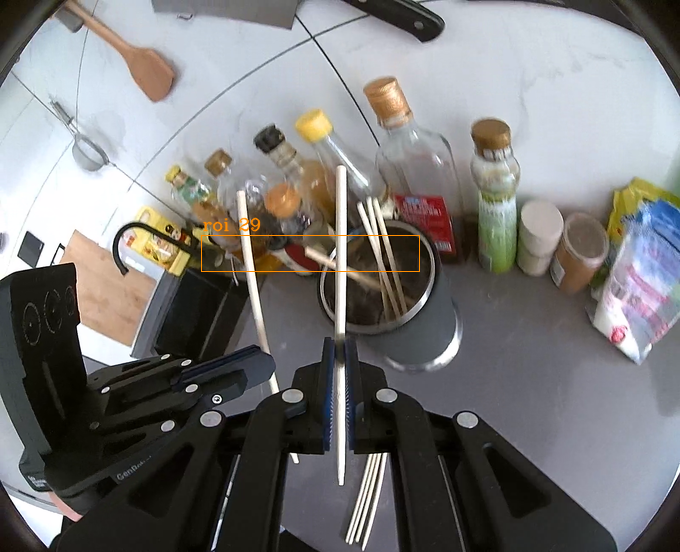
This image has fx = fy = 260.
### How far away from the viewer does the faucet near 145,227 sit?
557 mm

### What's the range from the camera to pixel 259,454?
55 mm

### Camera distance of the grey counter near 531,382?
220 mm

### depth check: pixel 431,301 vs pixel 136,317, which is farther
pixel 136,317

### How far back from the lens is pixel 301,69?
192 mm

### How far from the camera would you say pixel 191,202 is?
432 mm

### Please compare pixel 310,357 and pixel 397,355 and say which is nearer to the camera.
pixel 397,355

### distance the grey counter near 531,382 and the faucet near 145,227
853 mm

